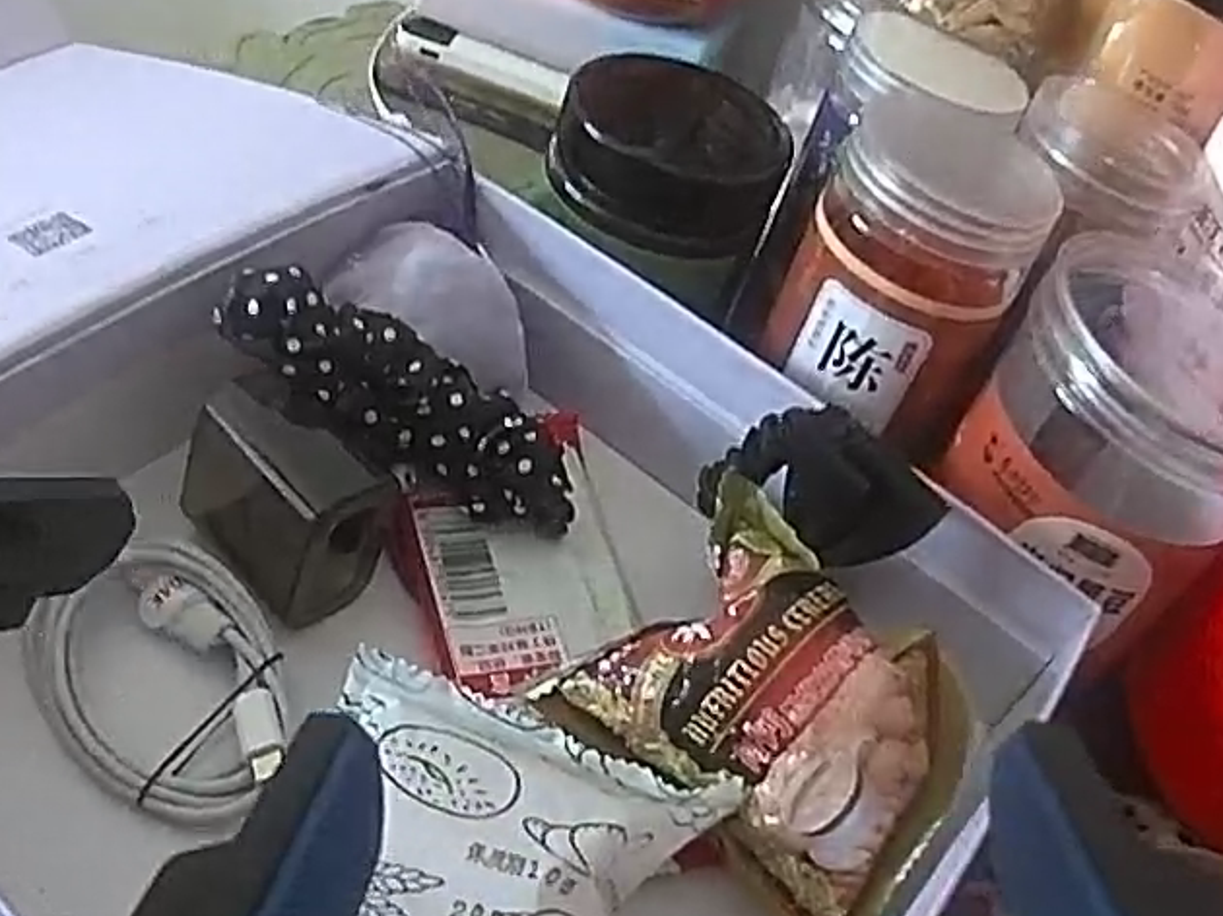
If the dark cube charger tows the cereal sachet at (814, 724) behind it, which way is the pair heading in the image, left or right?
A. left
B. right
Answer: A
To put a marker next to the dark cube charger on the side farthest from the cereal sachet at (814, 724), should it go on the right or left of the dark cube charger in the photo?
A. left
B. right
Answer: A
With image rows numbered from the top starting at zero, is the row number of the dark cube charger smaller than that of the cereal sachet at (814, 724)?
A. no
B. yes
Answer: B
